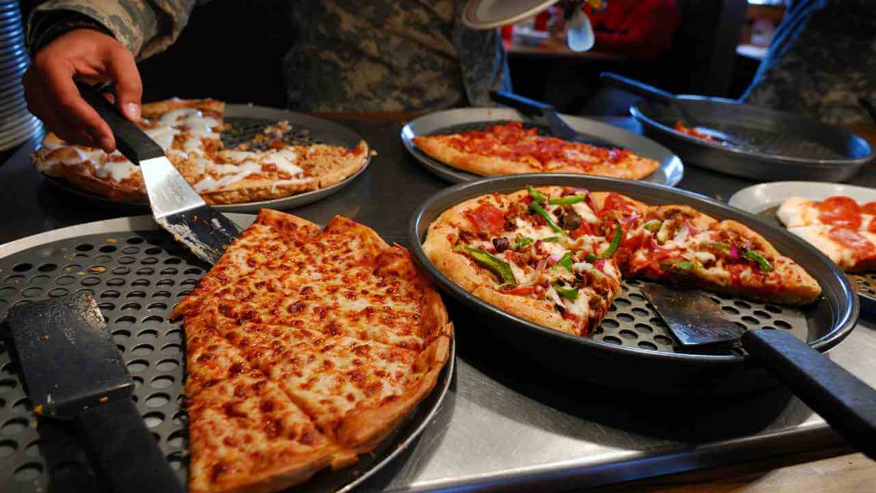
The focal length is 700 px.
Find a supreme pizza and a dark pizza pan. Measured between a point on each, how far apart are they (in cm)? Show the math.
Supreme pizza: at (598, 250), depth ≈ 63.3 cm
Dark pizza pan: at (635, 322), depth ≈ 55.3 cm
Gap across the image ≈ 5.8 cm
Depth gap = 63.3 - 55.3 = 8.0 cm
Total distance = sqrt(gap across the image^2 + depth gap^2) = sqrt(5.8^2 + 8.0^2) = 9.9 cm
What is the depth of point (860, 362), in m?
0.55
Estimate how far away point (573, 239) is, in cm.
65.3
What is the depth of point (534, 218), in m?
0.67
